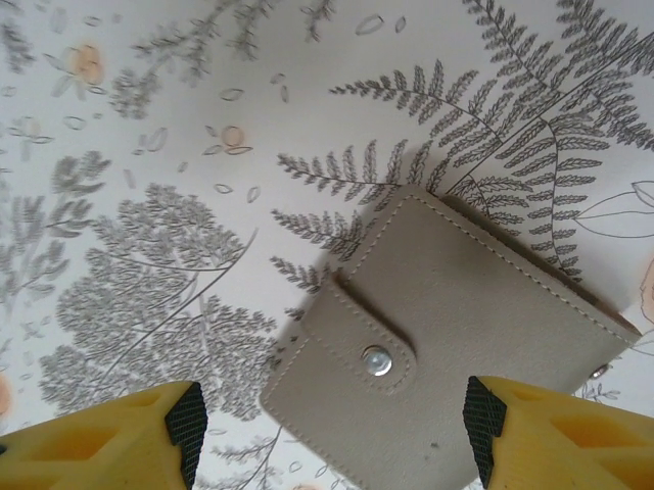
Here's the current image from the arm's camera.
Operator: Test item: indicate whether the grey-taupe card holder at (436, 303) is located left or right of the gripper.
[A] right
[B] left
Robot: A
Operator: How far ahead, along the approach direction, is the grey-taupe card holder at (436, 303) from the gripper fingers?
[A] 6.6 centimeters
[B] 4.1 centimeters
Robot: B
